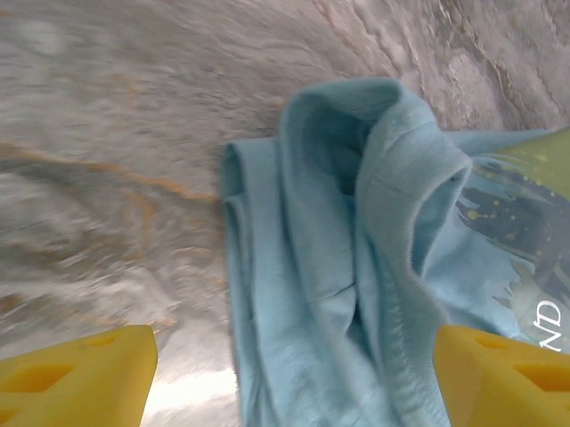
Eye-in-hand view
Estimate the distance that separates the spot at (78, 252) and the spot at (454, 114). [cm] 21.4 centimetres
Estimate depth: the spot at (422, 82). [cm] 19.9 centimetres
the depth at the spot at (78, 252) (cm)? 11.6 centimetres
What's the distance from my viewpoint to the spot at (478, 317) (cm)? 18.3 centimetres
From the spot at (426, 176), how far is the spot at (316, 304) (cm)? 6.2 centimetres
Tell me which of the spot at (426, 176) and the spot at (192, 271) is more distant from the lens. The spot at (192, 271)
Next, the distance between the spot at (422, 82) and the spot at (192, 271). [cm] 16.3 centimetres
